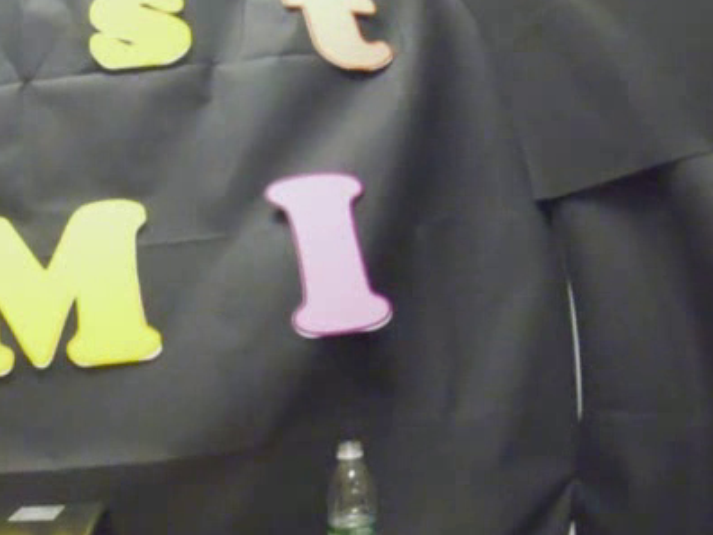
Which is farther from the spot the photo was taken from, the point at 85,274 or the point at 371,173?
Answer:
the point at 371,173
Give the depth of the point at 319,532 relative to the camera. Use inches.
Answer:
32.3 in
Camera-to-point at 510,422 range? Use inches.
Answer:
37.1 in
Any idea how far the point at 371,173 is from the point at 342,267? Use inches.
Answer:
8.1 in
